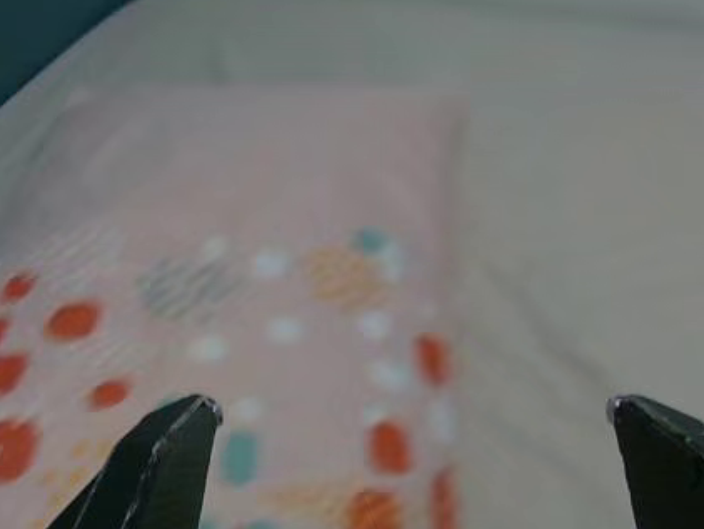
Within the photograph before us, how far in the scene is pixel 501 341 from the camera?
52.5 centimetres

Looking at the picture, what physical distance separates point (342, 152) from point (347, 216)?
2.96 inches

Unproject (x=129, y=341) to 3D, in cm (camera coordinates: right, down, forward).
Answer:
(-11.9, 4.1, 36.5)

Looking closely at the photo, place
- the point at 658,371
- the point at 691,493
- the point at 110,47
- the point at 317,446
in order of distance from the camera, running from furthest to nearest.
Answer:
1. the point at 110,47
2. the point at 658,371
3. the point at 317,446
4. the point at 691,493

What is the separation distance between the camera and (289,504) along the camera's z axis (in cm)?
30.7

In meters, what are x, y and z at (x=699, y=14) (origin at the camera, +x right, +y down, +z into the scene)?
(0.429, -0.308, 0.849)

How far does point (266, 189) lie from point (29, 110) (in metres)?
0.53

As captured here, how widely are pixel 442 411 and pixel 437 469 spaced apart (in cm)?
4.0

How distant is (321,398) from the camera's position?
35.2 cm

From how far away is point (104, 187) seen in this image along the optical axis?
18.75 inches

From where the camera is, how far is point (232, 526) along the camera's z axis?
0.967 ft

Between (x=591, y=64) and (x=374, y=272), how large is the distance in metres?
0.52

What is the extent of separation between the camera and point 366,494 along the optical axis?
12.66 inches

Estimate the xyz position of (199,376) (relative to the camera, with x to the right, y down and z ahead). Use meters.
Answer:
(-0.078, 0.057, 0.347)

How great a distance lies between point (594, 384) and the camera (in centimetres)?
49.0

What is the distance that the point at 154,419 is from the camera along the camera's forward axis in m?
0.10

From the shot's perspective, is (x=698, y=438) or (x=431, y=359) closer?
(x=698, y=438)

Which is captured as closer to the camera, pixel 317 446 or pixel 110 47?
pixel 317 446

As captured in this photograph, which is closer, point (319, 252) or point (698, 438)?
point (698, 438)

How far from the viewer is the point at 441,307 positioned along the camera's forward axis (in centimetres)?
45.5

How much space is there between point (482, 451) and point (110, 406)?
0.824 feet

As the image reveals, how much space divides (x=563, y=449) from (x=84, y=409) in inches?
12.10

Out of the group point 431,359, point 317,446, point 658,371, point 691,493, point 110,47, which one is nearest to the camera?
point 691,493
